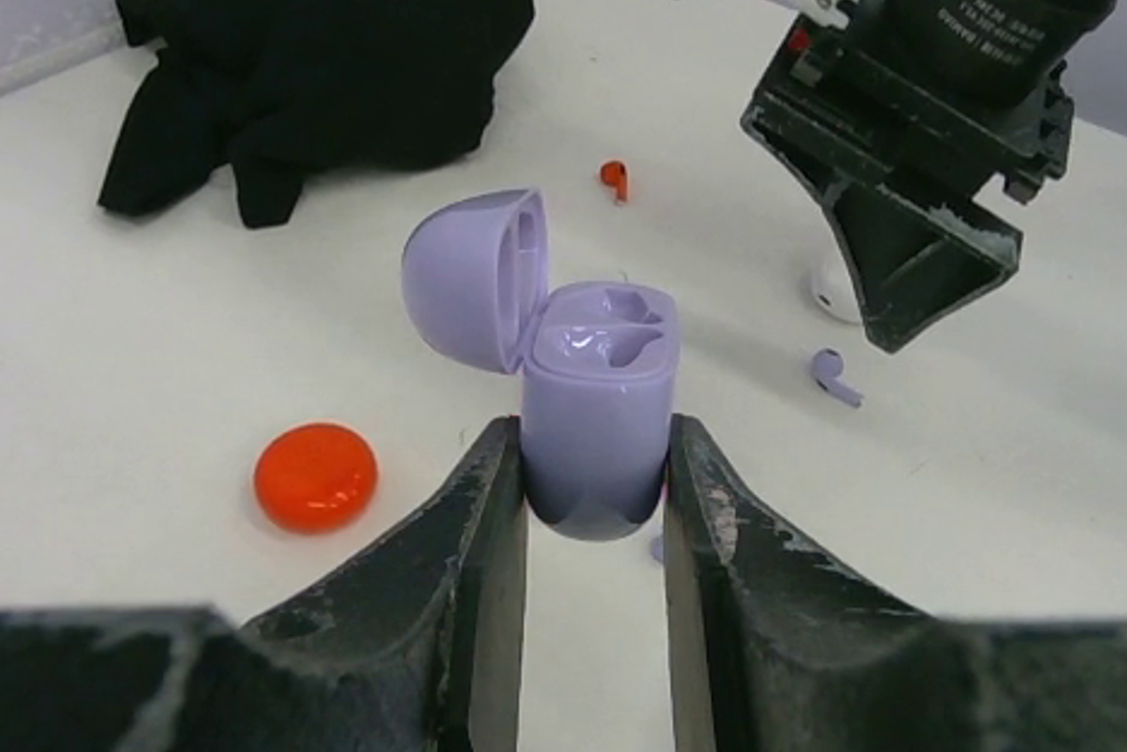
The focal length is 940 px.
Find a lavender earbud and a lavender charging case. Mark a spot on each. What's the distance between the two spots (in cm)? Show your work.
Lavender earbud: pixel (827, 363), depth: about 46.4 cm
Lavender charging case: pixel (592, 347), depth: about 12.2 cm
Gap in the image plane: about 11.1 cm
Depth gap = 46.4 - 12.2 = 34.2 cm
Straight-line distance = sqrt(gap in the image plane^2 + depth gap^2) = sqrt(11.1^2 + 34.2^2) = 36.0 cm
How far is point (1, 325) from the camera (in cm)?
44.2
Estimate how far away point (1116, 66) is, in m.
0.723
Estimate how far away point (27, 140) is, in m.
0.544
